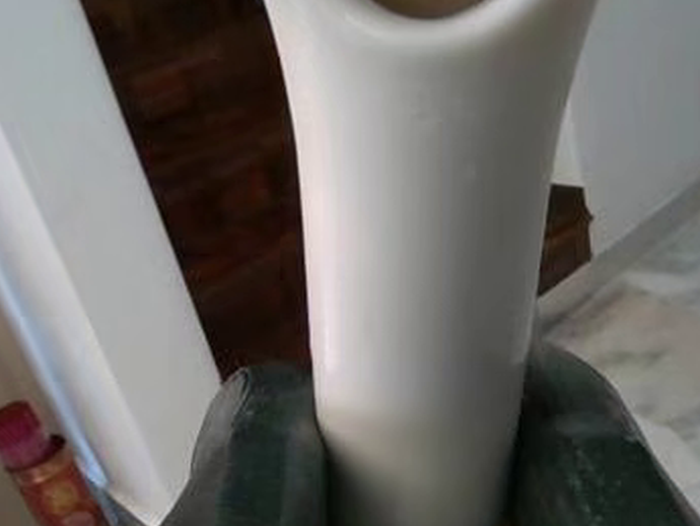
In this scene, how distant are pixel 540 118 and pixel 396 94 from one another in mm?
11

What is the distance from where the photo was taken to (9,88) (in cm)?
93.1

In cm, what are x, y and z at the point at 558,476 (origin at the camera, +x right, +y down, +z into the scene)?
(1.9, 1.9, 7.2)

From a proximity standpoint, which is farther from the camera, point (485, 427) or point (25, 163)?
point (25, 163)

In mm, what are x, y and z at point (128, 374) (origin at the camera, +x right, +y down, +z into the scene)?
(-291, 148, 1073)

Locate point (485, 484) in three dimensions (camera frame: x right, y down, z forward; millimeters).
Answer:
(13, 21, 77)

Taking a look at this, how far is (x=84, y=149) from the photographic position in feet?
3.231

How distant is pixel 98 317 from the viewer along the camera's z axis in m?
1.033

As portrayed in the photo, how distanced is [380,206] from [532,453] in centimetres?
2.9

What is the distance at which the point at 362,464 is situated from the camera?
7.6 centimetres

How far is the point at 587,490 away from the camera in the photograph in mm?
68

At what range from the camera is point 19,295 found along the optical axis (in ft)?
4.006

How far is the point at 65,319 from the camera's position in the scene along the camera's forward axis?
43.07 inches

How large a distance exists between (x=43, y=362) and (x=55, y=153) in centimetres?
47.6

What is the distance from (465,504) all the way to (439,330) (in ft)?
0.061

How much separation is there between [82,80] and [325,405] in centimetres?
97.0

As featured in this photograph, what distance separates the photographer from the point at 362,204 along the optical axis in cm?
6.7

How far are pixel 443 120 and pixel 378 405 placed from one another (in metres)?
0.026

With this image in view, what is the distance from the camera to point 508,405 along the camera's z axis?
0.075 meters

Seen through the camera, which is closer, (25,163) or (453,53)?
(453,53)
